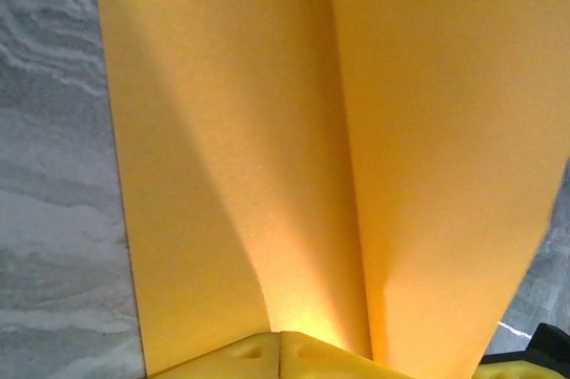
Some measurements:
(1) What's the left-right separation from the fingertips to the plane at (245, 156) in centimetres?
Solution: Close to 0.6 centimetres to the left.
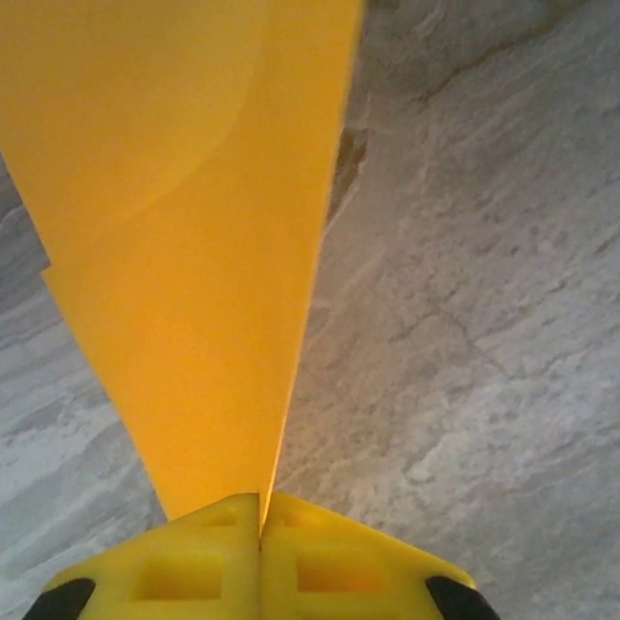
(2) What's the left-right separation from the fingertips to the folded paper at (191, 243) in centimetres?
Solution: Close to 1.3 centimetres to the left.
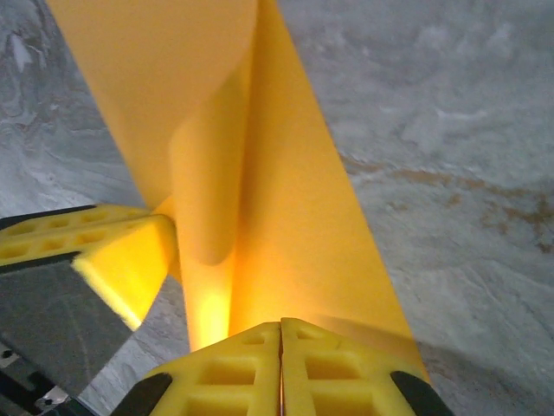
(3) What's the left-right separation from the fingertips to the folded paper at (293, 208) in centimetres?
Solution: Close to 0.4 centimetres to the right.
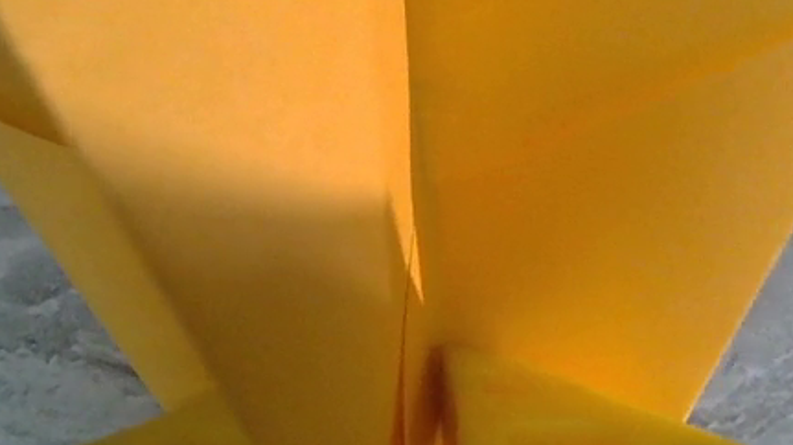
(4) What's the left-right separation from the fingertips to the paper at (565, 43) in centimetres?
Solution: Close to 1.8 centimetres to the right.
